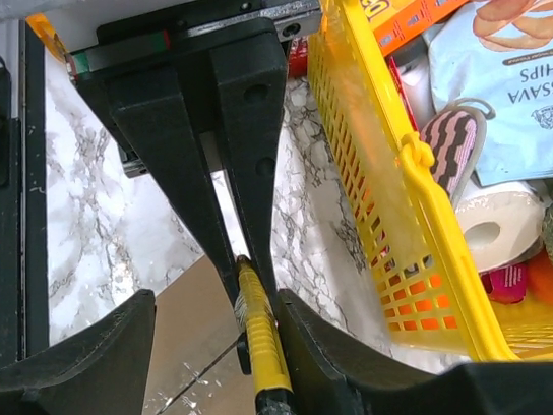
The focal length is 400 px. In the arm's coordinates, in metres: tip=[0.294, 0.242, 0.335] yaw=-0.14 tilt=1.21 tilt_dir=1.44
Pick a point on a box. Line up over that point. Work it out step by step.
Box: at (396, 20)
Going straight down, the gripper lands at: (232, 350)
Error right in the image ≈ 0.161 m
Error up in the image ≈ 0.288 m
Image right, in the arm's axes = (cos(yaw), sin(yaw)) = (cos(-0.14), sin(-0.14)) = (0.990, -0.140)
Image up, in the arm's axes = (-sin(yaw), cos(yaw)) = (0.140, 0.990)
Move = error right × image right + error up × image up = 0.161 × (0.990, -0.140) + 0.288 × (0.140, 0.990) = (0.200, 0.263) m
Goal = tip + move = (0.294, 0.242) + (0.200, 0.263) = (0.494, 0.505) m
Distance to move = √(0.200² + 0.263²) = 0.330 m
Lined up before the move (within 0.02 m)? 0.330 ≥ 0.02, so no
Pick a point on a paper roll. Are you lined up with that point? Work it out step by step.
Paper roll: at (498, 216)
Going straight down, the gripper lands at: (232, 350)
Error right in the image ≈ 0.240 m
Error up in the image ≈ 0.108 m
Image right, in the arm's axes = (cos(yaw), sin(yaw)) = (cos(-0.14), sin(-0.14)) = (0.990, -0.140)
Image up, in the arm's axes = (-sin(yaw), cos(yaw)) = (0.140, 0.990)
Move = error right × image right + error up × image up = 0.240 × (0.990, -0.140) + 0.108 × (0.140, 0.990) = (0.253, 0.073) m
Goal = tip + move = (0.294, 0.242) + (0.253, 0.073) = (0.547, 0.315) m
Distance to move = √(0.253² + 0.073²) = 0.263 m
Lined up (within 0.02 m)? 0.263 ≥ 0.02, so no
